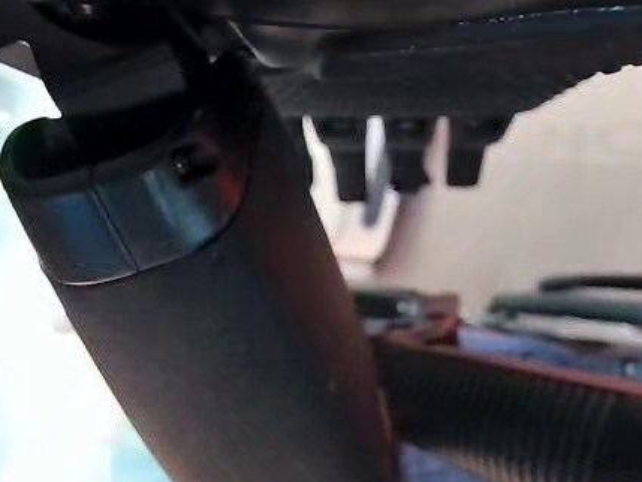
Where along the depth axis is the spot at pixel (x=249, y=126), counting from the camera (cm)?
About 6.4 centimetres
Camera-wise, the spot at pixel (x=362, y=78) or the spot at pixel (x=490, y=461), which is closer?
The spot at pixel (x=362, y=78)
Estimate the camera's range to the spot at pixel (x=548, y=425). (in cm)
About 9.8 centimetres
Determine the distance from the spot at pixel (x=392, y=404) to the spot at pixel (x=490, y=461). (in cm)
About 2.7 centimetres
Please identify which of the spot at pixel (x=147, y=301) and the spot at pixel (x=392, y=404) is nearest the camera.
The spot at pixel (x=147, y=301)
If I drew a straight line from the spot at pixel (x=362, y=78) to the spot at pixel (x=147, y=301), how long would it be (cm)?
About 4.4 centimetres
